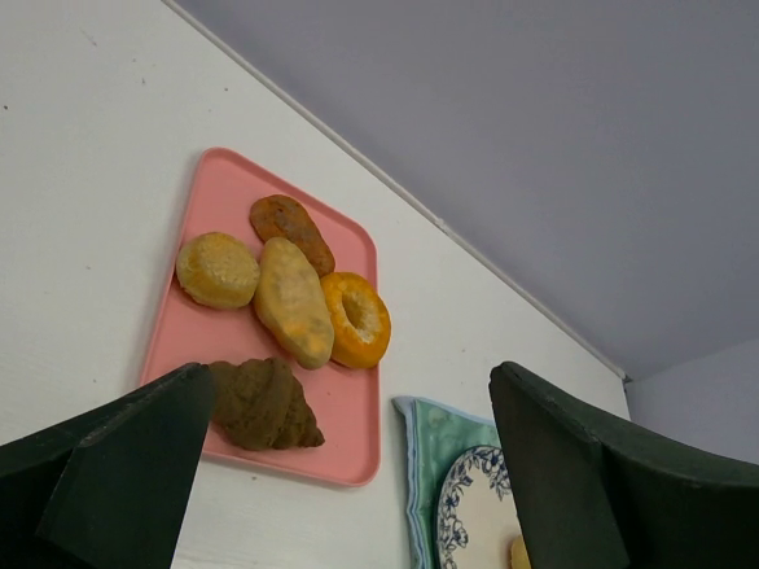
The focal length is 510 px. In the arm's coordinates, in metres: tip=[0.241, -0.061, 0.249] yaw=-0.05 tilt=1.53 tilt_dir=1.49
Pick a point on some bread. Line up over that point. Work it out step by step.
Bread: pixel (216, 268)
Spot straight below the gripper: (101, 529)
Offset right in the image ≈ 0.018 m
Offset up in the image ≈ 0.187 m
Image right, in the arm's axes = (cos(yaw), sin(yaw)) = (cos(-0.05), sin(-0.05)) = (0.999, -0.050)
Image up, in the arm's axes = (-sin(yaw), cos(yaw)) = (0.050, 0.999)
Move = offset right * image right + offset up * image up = 0.018 * (0.999, -0.050) + 0.187 * (0.050, 0.999) = (0.027, 0.186) m
Target = tip + move = (0.241, -0.061) + (0.027, 0.186) = (0.268, 0.125) m
Length of the move = sqrt(0.027^2 + 0.186^2) = 0.188 m
Lined up before moving (within 0.02 m)? 0.188 >= 0.02, so no
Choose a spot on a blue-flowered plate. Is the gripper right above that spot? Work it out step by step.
Blue-flowered plate: pixel (478, 525)
Spot straight below the gripper: (101, 529)
Offset right in the image ≈ 0.347 m
Offset up in the image ≈ 0.056 m
Image right, in the arm's axes = (cos(yaw), sin(yaw)) = (cos(-0.05), sin(-0.05)) = (0.999, -0.050)
Image up, in the arm's axes = (-sin(yaw), cos(yaw)) = (0.050, 0.999)
Move = offset right * image right + offset up * image up = 0.347 * (0.999, -0.050) + 0.056 * (0.050, 0.999) = (0.349, 0.039) m
Target = tip + move = (0.241, -0.061) + (0.349, 0.039) = (0.590, -0.022) m
Length of the move = sqrt(0.349^2 + 0.039^2) = 0.351 m
Lined up (within 0.02 m)? 0.351 >= 0.02, so no
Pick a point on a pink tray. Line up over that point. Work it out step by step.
Pink tray: pixel (193, 331)
Spot straight below the gripper: (101, 529)
Offset right in the image ≈ 0.024 m
Offset up in the image ≈ 0.150 m
Image right, in the arm's axes = (cos(yaw), sin(yaw)) = (cos(-0.05), sin(-0.05)) = (0.999, -0.050)
Image up, in the arm's axes = (-sin(yaw), cos(yaw)) = (0.050, 0.999)
Move = offset right * image right + offset up * image up = 0.024 * (0.999, -0.050) + 0.150 * (0.050, 0.999) = (0.031, 0.149) m
Target = tip + move = (0.241, -0.061) + (0.031, 0.149) = (0.272, 0.088) m
Length of the move = sqrt(0.031^2 + 0.149^2) = 0.152 m
Lined up before moving (within 0.02 m)? 0.152 >= 0.02, so no
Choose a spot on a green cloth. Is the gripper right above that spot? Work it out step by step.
Green cloth: pixel (441, 433)
Spot straight below the gripper: (101, 529)
Offset right in the image ≈ 0.290 m
Offset up in the image ≈ 0.137 m
Image right, in the arm's axes = (cos(yaw), sin(yaw)) = (cos(-0.05), sin(-0.05)) = (0.999, -0.050)
Image up, in the arm's axes = (-sin(yaw), cos(yaw)) = (0.050, 0.999)
Move = offset right * image right + offset up * image up = 0.290 * (0.999, -0.050) + 0.137 * (0.050, 0.999) = (0.297, 0.122) m
Target = tip + move = (0.241, -0.061) + (0.297, 0.122) = (0.538, 0.061) m
Length of the move = sqrt(0.297^2 + 0.122^2) = 0.321 m
Lined up (within 0.02 m)? 0.321 >= 0.02, so no
